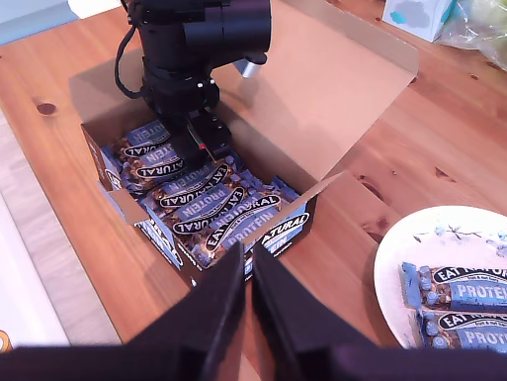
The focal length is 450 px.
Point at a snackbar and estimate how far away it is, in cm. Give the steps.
Pixel: (446, 288)
Endpoints: (474, 311), (477, 268)
Apparent span = sqrt((477 - 474)^2 + (311 - 268)^2) = 43 px
Actual span: about 4.0 cm
Distance from the camera = focal length * actual span / apparent span = 450 * 4.0 / 43 = 41.9 cm
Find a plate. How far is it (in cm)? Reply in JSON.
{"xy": [457, 236], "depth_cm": 47.1}
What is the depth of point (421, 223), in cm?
46.7
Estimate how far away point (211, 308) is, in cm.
9.1
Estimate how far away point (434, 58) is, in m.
0.710
